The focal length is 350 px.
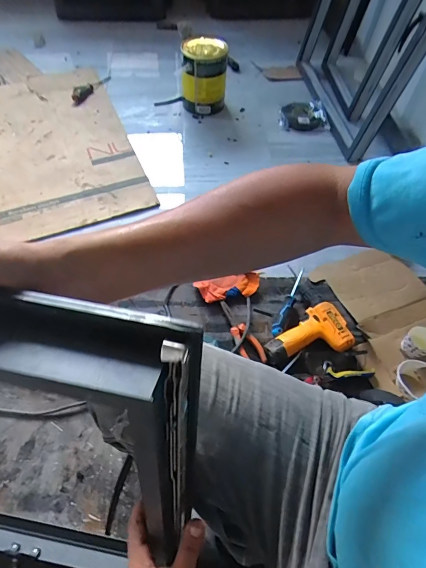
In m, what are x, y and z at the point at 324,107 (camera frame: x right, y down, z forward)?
(0.420, -0.664, 1.334)

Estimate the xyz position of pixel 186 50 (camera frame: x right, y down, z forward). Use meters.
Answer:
(-0.091, -0.811, 1.228)

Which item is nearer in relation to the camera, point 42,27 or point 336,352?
point 336,352

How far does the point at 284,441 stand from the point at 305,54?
5.412 feet

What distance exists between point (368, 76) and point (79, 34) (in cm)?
125.7

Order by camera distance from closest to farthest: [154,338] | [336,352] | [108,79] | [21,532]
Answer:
[154,338] → [21,532] → [336,352] → [108,79]

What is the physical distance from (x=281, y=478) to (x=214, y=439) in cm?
8.3

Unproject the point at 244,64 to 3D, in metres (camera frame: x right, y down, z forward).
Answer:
(0.136, -0.934, 1.509)

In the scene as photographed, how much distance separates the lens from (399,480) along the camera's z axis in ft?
0.909

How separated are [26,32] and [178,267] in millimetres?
1816

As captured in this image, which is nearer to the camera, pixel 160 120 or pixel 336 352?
pixel 336 352

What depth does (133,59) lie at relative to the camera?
5.361ft

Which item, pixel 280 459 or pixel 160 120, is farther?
pixel 160 120

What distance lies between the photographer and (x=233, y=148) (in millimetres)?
1230

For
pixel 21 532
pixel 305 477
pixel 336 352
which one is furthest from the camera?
pixel 336 352

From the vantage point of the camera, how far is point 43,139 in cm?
120.9

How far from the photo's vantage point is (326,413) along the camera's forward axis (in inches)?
16.28

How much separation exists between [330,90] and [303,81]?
11.3cm

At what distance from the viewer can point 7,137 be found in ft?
3.975

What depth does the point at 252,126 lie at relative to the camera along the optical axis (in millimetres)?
1291

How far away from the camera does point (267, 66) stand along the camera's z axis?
148.6cm

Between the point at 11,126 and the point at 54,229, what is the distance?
518mm

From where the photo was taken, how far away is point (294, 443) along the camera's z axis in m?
0.387
